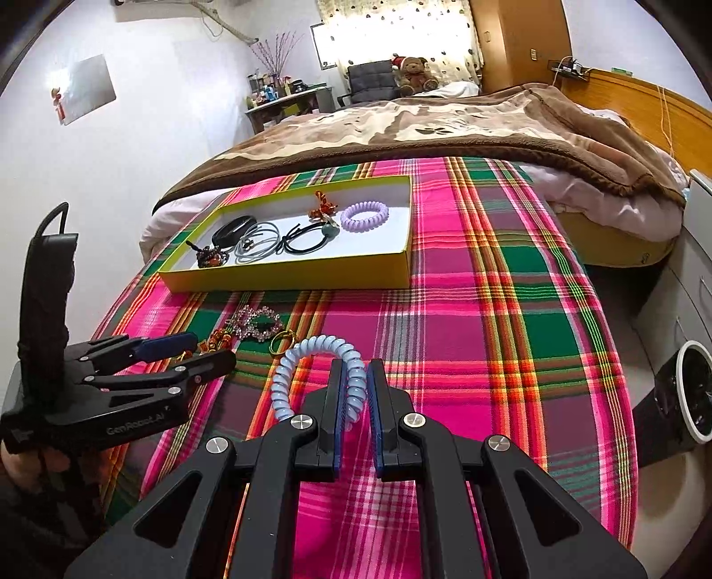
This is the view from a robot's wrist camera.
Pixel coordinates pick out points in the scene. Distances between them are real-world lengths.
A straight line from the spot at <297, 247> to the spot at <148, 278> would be 10 inches long.
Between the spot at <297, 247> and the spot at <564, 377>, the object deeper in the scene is the spot at <297, 247>.
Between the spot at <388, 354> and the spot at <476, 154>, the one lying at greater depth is the spot at <476, 154>.
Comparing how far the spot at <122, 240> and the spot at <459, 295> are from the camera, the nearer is the spot at <459, 295>.
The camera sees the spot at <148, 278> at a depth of 13 inches.
